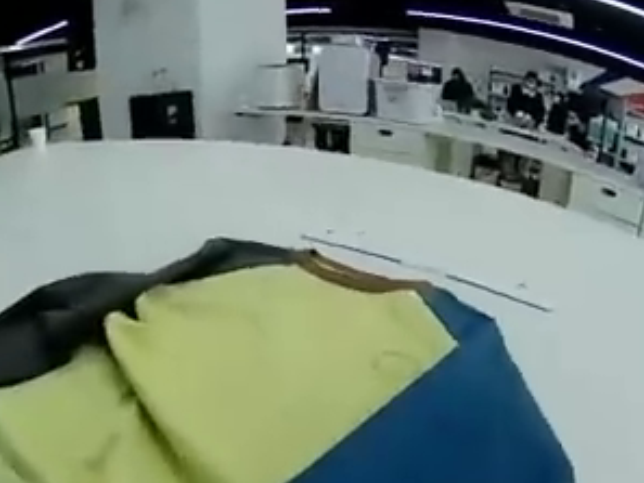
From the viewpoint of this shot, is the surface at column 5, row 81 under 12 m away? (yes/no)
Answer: yes
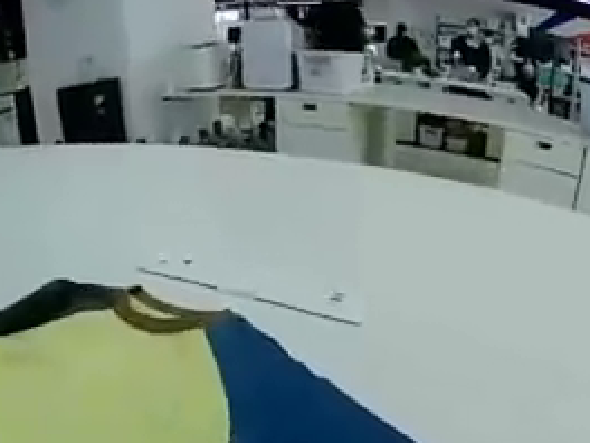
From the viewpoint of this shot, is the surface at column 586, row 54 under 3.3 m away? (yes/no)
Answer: no
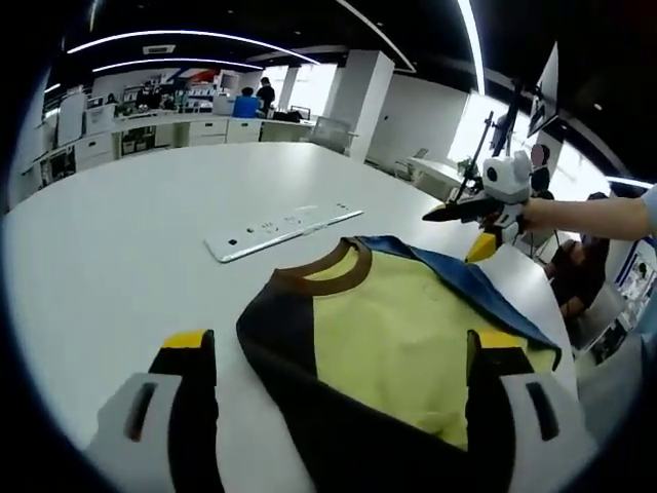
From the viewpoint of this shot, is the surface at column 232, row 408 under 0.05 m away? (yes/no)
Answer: no
